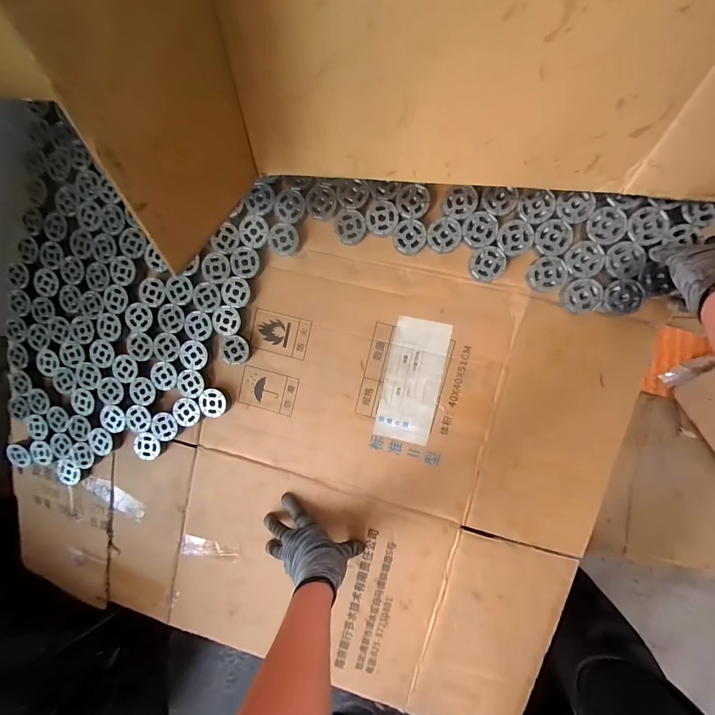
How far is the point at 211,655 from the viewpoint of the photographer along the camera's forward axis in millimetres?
997

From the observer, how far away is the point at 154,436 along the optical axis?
63.7 cm

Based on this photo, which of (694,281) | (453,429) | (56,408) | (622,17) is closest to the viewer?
(622,17)

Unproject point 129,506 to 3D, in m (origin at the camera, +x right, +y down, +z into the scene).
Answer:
(-0.468, 0.305, 0.700)

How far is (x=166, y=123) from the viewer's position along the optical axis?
0.315 metres

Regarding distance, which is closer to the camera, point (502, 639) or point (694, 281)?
point (694, 281)

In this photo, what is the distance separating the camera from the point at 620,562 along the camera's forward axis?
91.6 cm

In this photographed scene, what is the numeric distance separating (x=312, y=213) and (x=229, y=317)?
22.7cm

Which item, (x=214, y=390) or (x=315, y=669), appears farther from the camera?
(x=214, y=390)

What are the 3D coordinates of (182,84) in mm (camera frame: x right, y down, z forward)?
(-164, -257, 321)

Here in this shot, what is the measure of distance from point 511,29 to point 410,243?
255mm

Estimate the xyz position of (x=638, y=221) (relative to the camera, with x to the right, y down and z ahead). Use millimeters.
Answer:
(398, -192, 483)

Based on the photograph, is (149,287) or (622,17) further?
(149,287)

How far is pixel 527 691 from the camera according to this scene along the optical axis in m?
0.610

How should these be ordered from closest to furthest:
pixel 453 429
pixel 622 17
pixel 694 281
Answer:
pixel 622 17
pixel 694 281
pixel 453 429

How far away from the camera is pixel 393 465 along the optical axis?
59.0cm

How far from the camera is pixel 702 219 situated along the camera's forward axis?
0.470m

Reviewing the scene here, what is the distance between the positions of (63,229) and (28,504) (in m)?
0.594

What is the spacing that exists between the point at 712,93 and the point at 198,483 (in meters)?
0.913

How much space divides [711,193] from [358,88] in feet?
1.595

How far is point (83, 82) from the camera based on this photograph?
0.236 m

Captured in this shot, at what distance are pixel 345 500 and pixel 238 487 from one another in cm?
21.5

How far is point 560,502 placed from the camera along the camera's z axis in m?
0.540
